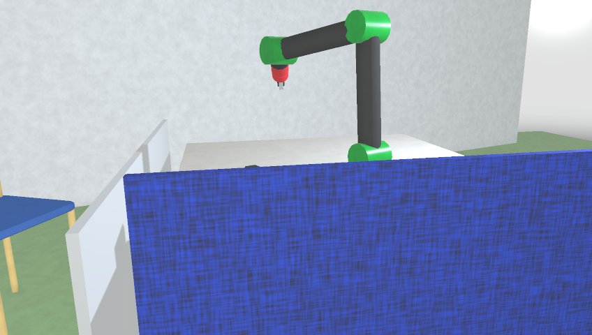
Between the spot at pixel 378,113 and the spot at pixel 377,177, the one more in the foreground is the spot at pixel 377,177.
The spot at pixel 366,153 lies at a distance from the spot at pixel 381,35 of about 1.2 ft.
Looking through the camera, the spot at pixel 381,35 is about 4.3 ft away.
In this image, the spot at pixel 376,144 is behind the spot at pixel 123,169 by roughly 0.7 ft.
The depth at the spot at pixel 366,153 is 4.4 ft.
